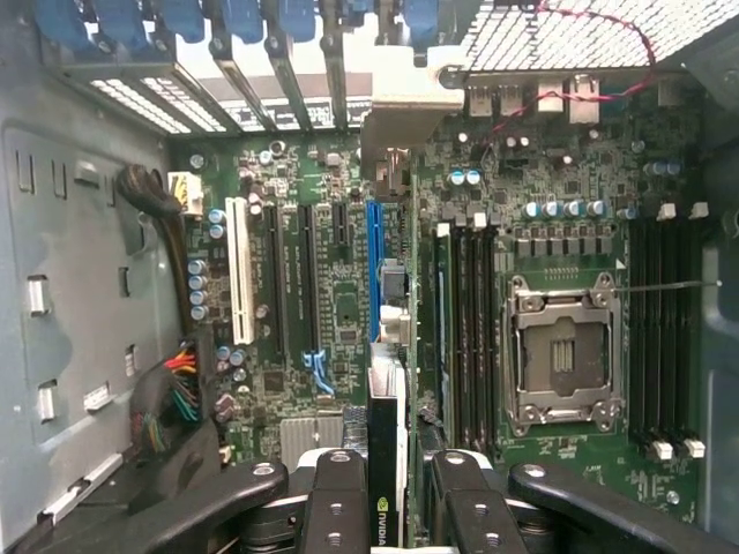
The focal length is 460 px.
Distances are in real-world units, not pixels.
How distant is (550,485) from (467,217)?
195 mm

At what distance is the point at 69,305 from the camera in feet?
0.58

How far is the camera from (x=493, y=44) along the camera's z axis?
8.08 inches

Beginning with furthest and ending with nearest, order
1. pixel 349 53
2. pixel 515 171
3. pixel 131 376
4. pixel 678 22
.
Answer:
pixel 515 171, pixel 131 376, pixel 678 22, pixel 349 53

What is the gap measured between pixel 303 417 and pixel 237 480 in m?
0.20

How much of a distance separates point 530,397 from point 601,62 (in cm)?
19.3

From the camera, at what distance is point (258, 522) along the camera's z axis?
92 mm

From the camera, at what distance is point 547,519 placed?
0.308 ft

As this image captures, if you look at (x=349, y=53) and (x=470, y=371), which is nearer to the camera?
(x=349, y=53)

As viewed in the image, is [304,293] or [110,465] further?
[304,293]

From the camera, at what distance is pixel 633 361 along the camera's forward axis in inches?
11.30

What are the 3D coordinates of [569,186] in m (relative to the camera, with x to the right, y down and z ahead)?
(0.124, -0.059, 0.279)

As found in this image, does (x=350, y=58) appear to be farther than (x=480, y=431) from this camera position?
No

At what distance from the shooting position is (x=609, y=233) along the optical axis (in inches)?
11.06

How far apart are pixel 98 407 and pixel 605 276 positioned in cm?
28.5

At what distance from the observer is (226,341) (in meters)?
0.28

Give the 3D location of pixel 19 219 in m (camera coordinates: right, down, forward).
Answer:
(-0.117, -0.021, 0.151)

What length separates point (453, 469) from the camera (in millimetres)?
103

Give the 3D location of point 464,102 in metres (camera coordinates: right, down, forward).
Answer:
(0.056, -0.105, 0.263)

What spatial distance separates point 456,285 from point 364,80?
13.4cm

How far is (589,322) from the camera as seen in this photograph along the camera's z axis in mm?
283

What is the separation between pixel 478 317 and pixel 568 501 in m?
0.20

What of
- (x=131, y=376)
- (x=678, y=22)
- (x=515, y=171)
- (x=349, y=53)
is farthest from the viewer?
(x=515, y=171)
